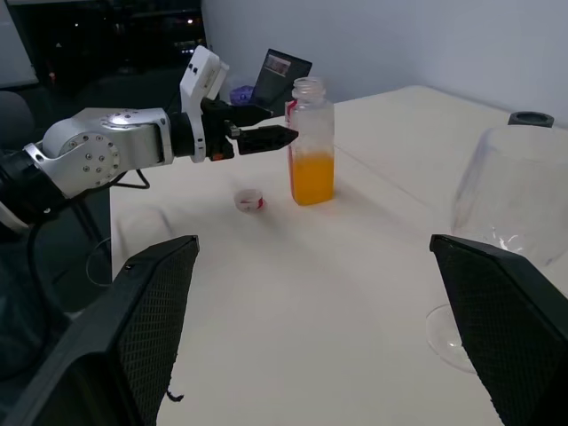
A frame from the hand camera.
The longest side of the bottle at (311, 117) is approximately 15.8cm.
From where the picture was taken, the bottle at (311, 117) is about 40.1cm away.
